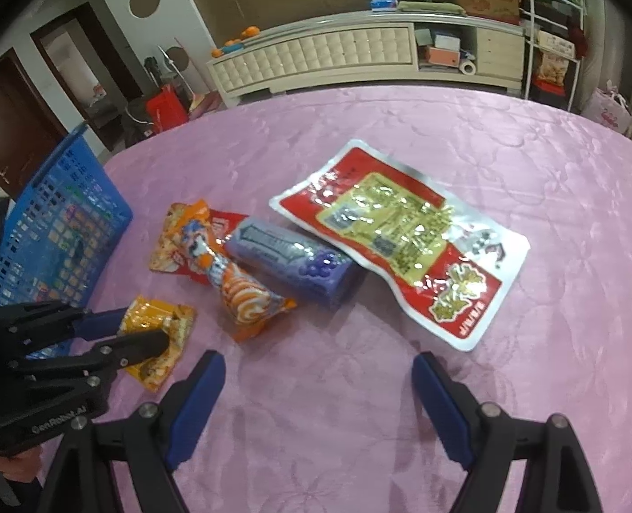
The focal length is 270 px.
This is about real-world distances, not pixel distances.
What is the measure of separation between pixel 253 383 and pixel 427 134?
209 mm

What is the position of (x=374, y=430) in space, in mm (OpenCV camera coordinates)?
(25, 74, 97)

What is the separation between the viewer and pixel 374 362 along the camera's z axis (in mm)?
114

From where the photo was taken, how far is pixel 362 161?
16.6 centimetres

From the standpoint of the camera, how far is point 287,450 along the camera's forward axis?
0.331ft

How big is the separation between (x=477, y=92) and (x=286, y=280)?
10.74 inches

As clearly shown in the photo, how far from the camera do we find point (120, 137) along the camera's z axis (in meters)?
2.08

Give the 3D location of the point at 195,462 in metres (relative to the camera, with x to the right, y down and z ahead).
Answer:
(-0.066, 0.109, 0.104)

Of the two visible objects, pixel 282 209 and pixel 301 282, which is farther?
pixel 282 209

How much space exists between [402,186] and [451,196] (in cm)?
3.0

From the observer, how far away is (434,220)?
0.14 meters

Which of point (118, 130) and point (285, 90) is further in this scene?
point (118, 130)

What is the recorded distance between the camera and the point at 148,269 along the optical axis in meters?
0.19

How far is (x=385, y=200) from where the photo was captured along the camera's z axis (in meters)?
0.15

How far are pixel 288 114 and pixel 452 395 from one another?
27.3cm

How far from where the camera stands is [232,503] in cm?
8.9

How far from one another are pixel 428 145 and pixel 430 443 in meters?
0.19

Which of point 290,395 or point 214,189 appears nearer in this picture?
point 290,395

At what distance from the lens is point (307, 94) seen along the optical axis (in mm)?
269

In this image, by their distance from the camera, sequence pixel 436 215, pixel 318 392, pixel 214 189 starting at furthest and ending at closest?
pixel 214 189
pixel 436 215
pixel 318 392

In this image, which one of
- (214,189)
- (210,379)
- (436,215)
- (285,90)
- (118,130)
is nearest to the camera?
(210,379)

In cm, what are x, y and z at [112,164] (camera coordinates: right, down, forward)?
(-38.4, -18.5, 39.0)

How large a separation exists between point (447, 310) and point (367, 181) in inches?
3.45
